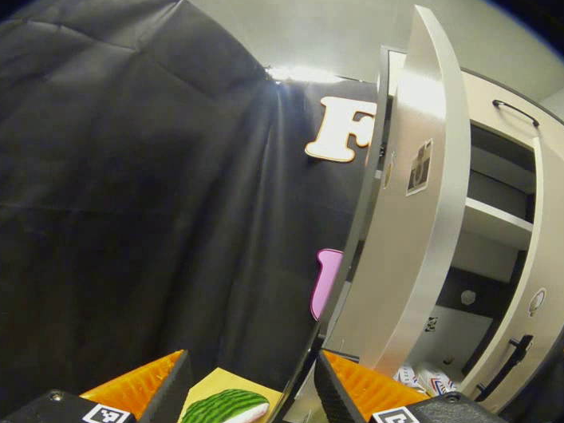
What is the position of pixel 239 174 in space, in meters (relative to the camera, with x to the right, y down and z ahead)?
(-0.156, -0.161, 0.942)

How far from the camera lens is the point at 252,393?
0.522m

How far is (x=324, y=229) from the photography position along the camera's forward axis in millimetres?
936

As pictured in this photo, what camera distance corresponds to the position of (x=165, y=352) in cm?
70.8

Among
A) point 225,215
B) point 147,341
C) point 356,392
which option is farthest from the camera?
point 225,215

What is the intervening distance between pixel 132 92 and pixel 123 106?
0.045 metres

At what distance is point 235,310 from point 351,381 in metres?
0.993

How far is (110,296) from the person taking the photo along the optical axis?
50.3 centimetres

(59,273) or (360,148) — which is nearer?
(59,273)

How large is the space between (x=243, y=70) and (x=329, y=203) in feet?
2.175

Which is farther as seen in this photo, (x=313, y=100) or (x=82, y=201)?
(x=313, y=100)

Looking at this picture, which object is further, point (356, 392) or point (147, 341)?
point (147, 341)

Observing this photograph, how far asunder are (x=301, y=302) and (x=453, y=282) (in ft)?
1.853

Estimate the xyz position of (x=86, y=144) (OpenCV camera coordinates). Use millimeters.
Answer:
(-383, -170, 387)

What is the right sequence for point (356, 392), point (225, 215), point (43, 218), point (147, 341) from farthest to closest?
point (225, 215) → point (147, 341) → point (43, 218) → point (356, 392)

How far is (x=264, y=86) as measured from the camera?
0.997 meters

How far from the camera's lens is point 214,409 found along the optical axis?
445 millimetres

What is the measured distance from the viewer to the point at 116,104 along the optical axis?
42.2 cm

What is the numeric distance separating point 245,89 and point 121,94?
1.789 ft

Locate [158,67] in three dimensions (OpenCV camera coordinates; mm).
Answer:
(-288, -424, 487)

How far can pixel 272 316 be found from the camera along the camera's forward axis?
936 millimetres

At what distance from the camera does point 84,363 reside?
0.402m

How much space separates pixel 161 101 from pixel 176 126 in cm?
9.8
